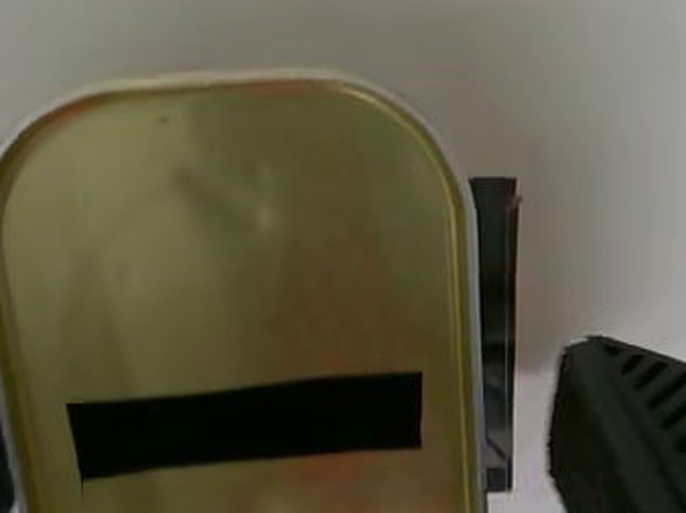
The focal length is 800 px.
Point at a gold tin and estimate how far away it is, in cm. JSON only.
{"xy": [242, 274], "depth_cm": 9.3}
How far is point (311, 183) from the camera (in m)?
0.092
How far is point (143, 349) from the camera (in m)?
0.093
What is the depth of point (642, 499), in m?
0.086
